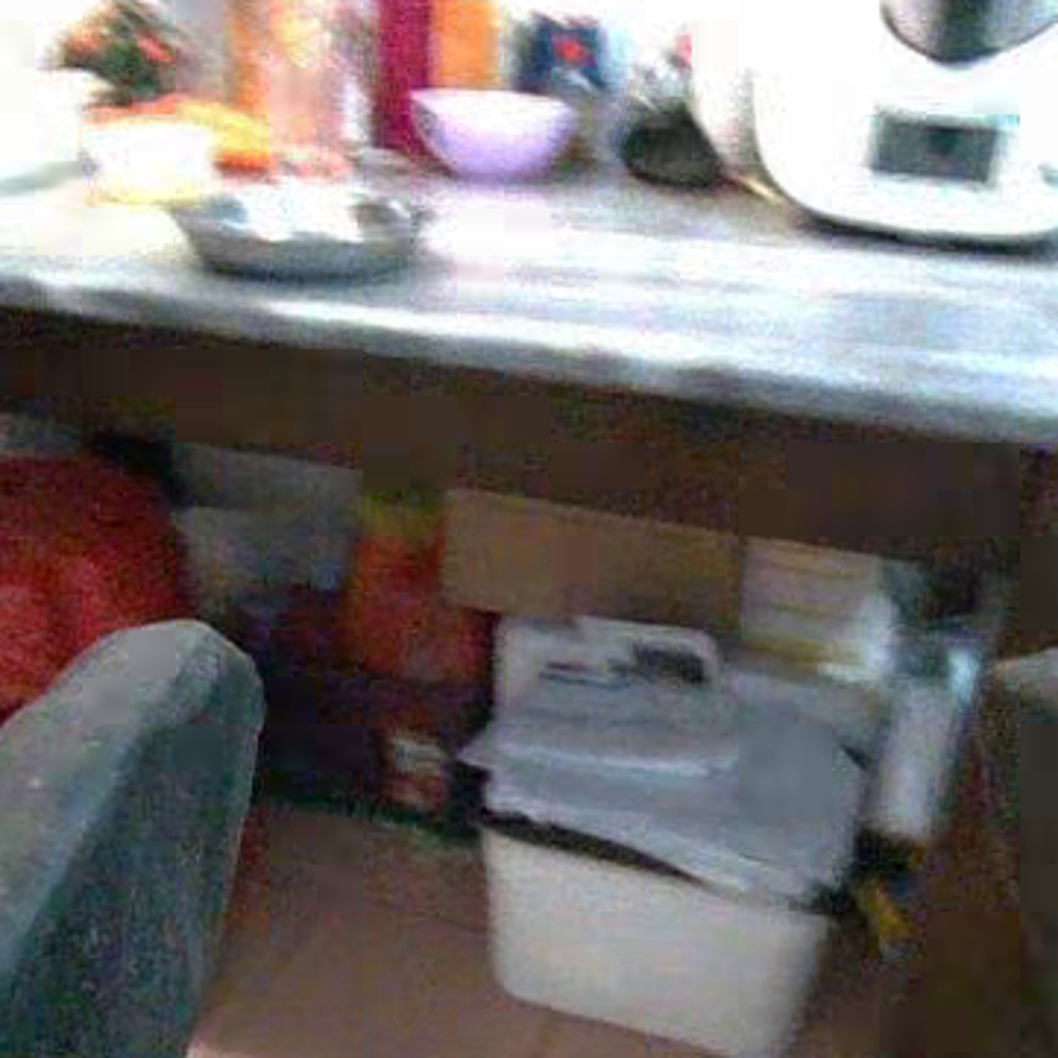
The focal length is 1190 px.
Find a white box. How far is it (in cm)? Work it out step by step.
Position in the image: (652, 953)
Edge pixels: (489, 912), (807, 994)
Size in pixels = √((807 − 489)² + (994 − 912)²) = 328 px
Physical size ≈ 28.6 cm
Depth = focal length × physical size ÷ size in pixels = 1190 × 28.6 ÷ 328 = 103.8 cm
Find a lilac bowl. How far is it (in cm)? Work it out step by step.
Position in the image: (482, 133)
Edge pixels: (418, 131), (570, 140)
Size in pixels = √((570 − 418)² + (140 − 131)²) = 152 px
Physical size ≈ 13.1 cm
Depth = focal length × physical size ÷ size in pixels = 1190 × 13.1 ÷ 152 = 102.6 cm
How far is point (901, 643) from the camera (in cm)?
116.9
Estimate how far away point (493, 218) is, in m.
0.873
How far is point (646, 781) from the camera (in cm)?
101.0
